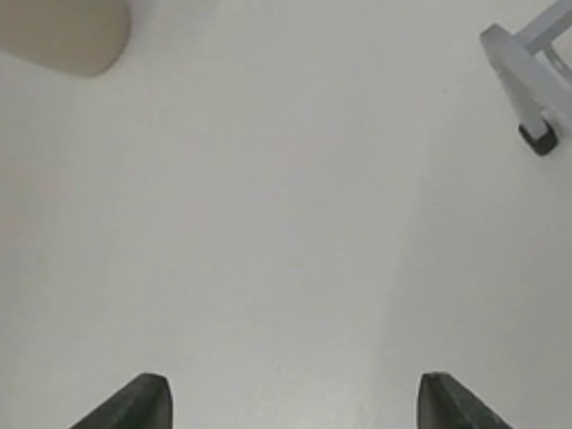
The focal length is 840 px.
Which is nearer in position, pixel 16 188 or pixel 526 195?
pixel 526 195

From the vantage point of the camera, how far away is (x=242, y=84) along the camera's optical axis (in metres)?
0.461

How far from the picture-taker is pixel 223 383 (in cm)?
40.9

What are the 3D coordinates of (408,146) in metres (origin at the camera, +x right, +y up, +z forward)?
(0.058, 0.032, 0.394)

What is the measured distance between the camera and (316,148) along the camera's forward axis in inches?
16.61

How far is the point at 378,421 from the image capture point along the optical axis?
1.181 ft

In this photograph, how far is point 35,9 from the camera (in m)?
0.458

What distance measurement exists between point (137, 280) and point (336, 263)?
4.84 inches

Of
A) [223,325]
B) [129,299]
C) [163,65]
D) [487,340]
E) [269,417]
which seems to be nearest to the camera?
[487,340]

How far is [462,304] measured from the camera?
356 millimetres

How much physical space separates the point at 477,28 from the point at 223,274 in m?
0.172

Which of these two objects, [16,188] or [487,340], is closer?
[487,340]

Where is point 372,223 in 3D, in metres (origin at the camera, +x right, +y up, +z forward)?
(0.041, -0.004, 0.392)

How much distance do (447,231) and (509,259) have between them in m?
0.032

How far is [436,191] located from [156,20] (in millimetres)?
223

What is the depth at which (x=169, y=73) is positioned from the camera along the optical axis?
1.620 feet

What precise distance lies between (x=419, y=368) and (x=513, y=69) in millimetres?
140

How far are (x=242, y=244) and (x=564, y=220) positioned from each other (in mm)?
162

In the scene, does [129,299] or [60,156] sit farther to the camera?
[60,156]

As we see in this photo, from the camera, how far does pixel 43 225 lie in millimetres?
512

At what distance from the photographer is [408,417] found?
353 millimetres

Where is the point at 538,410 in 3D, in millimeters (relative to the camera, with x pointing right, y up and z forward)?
(101, -78, 325)

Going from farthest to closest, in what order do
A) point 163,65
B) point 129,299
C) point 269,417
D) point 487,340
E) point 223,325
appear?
point 163,65, point 129,299, point 223,325, point 269,417, point 487,340
